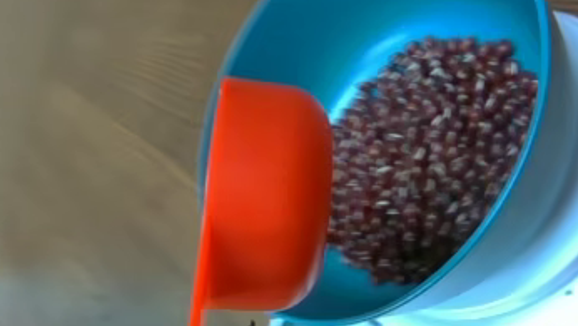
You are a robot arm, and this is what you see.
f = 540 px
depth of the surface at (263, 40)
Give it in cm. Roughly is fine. 28 cm
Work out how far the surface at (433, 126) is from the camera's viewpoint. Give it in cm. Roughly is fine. 25 cm
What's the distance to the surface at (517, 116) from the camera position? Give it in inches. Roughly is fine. 9 in
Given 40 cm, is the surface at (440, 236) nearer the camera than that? yes
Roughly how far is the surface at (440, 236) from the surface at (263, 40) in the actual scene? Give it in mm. 127 mm
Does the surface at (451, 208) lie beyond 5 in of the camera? yes
